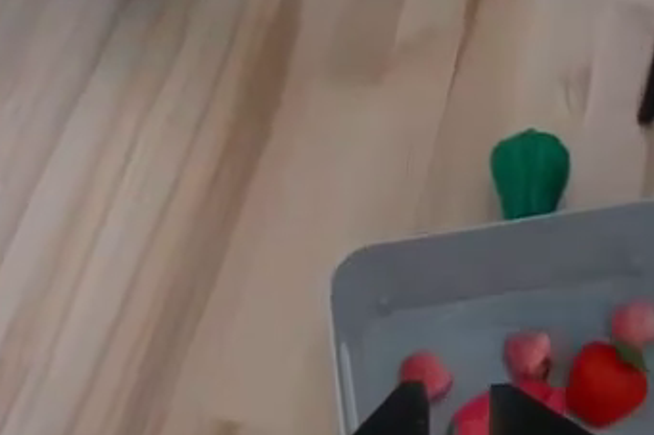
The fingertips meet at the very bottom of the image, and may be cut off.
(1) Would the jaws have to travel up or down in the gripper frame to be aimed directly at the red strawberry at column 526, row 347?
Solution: Down
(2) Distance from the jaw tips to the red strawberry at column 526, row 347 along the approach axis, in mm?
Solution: 213 millimetres
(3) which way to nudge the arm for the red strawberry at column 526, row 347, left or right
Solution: Right
